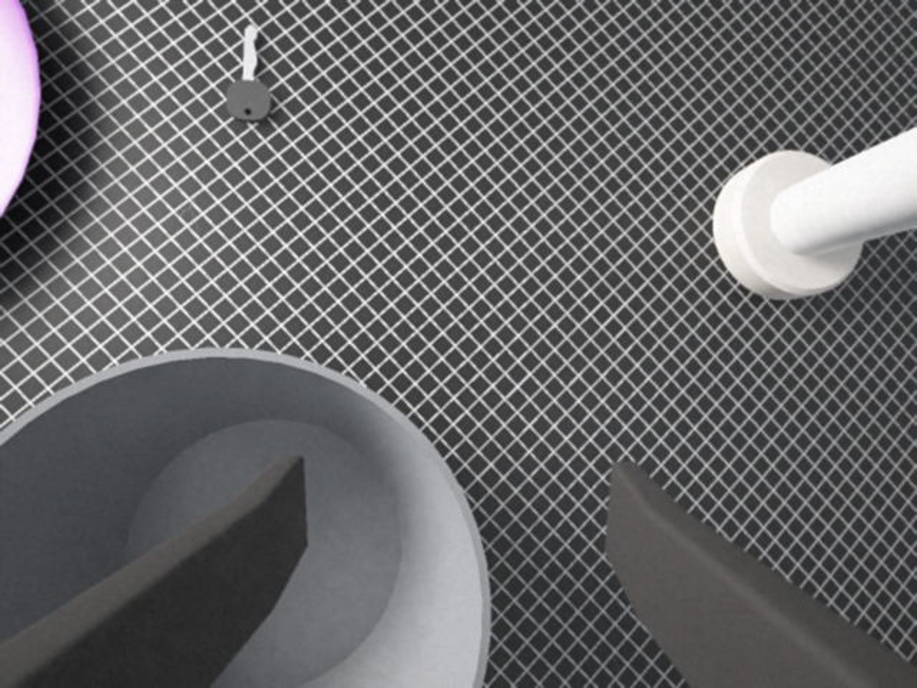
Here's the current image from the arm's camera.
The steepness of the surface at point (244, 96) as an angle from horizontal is 0°.
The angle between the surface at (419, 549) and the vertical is 20°.
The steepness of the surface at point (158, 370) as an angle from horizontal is 72°.
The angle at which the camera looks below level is 80°.
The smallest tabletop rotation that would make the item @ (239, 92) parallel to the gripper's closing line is 89°.
